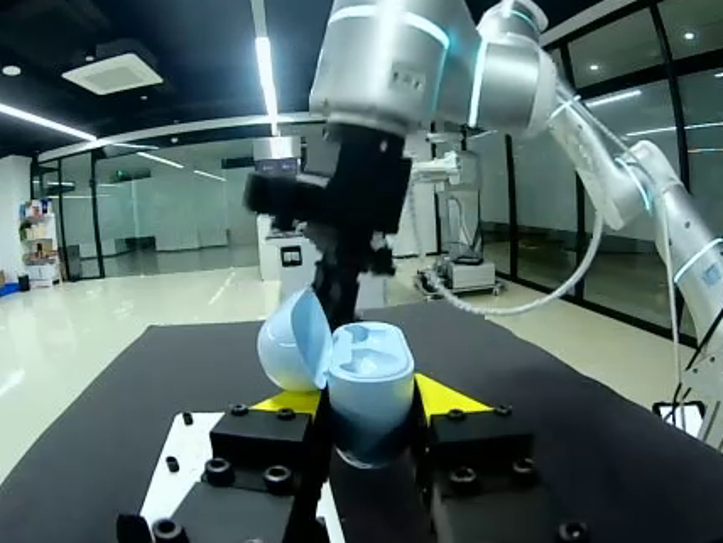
Where along the depth axis is pixel (558, 4), counting from the camera? Give it in centimetres. About 208 cm
Looking at this photo, what's the depth of pixel (401, 464)? Give it in centimetres. About 28 cm
What's the depth to pixel (573, 180)? Give it in centimetres. About 257 cm
